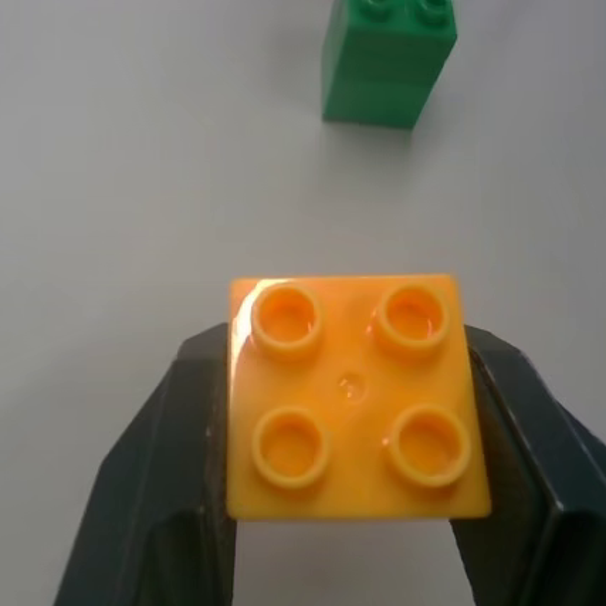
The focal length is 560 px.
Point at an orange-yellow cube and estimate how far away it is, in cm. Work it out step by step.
Pixel: (351, 408)
Endpoints: (229, 398), (473, 396)
Apparent size = sqrt((473 - 229)^2 + (398 - 396)^2) = 244 px
Real size ≈ 3.2 cm
Distance from the camera = focal length * real size / apparent size = 560 * 3.2 / 244 = 7.3 cm
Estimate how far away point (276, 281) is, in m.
0.08
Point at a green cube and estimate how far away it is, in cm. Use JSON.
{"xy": [392, 31], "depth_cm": 14.9}
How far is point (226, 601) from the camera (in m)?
0.07
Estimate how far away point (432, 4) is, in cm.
15.2
